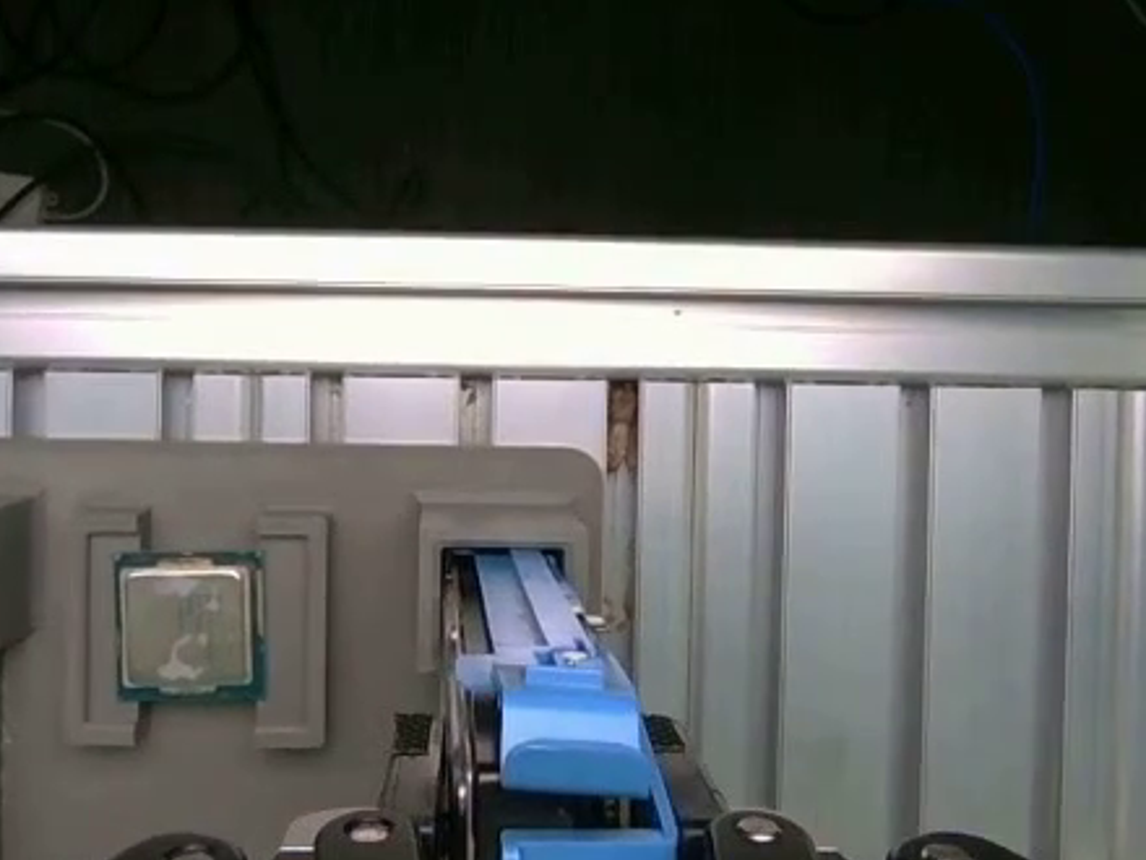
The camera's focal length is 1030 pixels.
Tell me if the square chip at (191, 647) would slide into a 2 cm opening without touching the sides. No
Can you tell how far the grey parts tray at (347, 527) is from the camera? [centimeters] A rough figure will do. 27
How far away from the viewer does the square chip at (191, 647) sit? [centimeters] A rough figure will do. 25
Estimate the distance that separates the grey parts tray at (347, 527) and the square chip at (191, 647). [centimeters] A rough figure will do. 5
